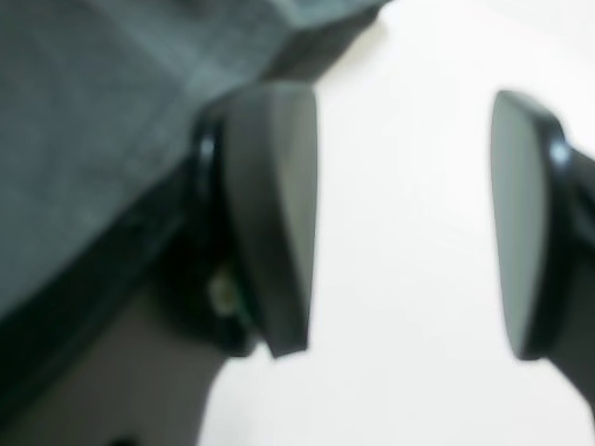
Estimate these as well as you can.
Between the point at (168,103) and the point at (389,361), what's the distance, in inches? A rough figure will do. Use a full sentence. The point at (389,361) lies at a distance from the point at (168,103) of about 4 in.
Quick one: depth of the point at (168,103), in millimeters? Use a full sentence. Seen from the camera, the point at (168,103) lies at a depth of 194 mm.
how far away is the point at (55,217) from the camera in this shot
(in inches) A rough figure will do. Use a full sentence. The point at (55,217) is at a depth of 7 in.
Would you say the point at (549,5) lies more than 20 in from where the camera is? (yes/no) No
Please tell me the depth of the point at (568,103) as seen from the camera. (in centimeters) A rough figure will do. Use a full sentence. The point at (568,103) lies at roughly 24 cm from the camera.
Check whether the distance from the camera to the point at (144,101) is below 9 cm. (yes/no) No
